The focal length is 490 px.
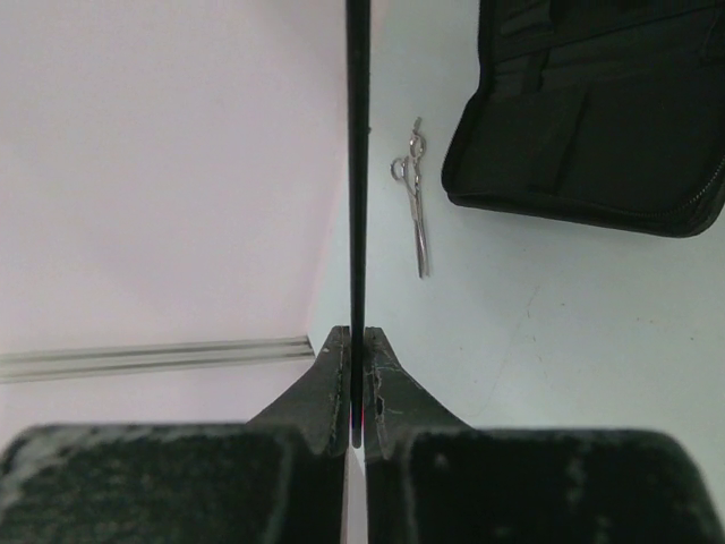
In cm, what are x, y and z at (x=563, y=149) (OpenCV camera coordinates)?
(12.9, -7.9, 30.9)

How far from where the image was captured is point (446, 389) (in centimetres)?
47.2

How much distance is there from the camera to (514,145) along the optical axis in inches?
13.81

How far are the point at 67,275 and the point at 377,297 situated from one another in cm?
42.9

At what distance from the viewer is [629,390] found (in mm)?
296

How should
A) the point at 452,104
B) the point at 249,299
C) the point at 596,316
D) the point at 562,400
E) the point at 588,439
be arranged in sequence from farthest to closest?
the point at 249,299, the point at 452,104, the point at 562,400, the point at 596,316, the point at 588,439

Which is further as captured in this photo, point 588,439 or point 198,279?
point 198,279

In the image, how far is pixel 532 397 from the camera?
369 millimetres

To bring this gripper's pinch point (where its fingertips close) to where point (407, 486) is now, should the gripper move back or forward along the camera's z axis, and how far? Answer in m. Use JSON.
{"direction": "back", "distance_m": 0.117}

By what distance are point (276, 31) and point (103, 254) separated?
374 mm

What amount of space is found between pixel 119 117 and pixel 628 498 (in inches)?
25.65

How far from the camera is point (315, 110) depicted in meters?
0.642

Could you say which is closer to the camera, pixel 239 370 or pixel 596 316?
pixel 596 316

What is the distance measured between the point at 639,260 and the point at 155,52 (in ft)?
1.741

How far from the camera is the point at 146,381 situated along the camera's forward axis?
0.776 meters

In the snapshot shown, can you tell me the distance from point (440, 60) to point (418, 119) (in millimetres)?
62

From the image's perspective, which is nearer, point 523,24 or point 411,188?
point 523,24

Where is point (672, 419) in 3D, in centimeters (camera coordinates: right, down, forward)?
(17.6, 8.4, 27.2)

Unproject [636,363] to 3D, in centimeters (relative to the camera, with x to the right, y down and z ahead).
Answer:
(16.6, 5.5, 29.2)

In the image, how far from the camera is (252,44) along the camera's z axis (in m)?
0.573

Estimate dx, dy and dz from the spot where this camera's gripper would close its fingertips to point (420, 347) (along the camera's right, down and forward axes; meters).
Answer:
(0.062, 0.060, 0.365)

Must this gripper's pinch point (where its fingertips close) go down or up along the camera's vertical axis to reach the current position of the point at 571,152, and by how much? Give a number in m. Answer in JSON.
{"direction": "up", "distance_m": 0.095}

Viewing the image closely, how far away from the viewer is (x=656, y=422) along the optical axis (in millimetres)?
280

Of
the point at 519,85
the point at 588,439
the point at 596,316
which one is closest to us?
the point at 588,439

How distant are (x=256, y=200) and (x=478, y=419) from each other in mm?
433

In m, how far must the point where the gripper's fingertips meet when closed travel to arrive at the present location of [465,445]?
0.117

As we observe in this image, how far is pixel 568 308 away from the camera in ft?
1.111
